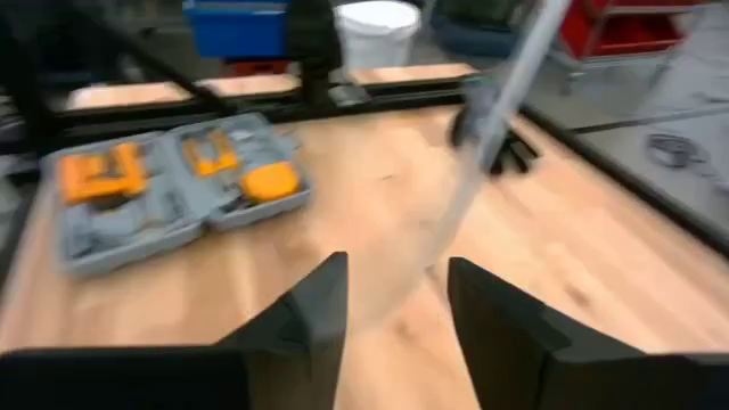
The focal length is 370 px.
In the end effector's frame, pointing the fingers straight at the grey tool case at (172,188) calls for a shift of 22.7 cm to the left and 6.9 cm down.
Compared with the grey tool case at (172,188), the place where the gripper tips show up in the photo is lower.
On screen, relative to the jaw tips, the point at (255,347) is lower.
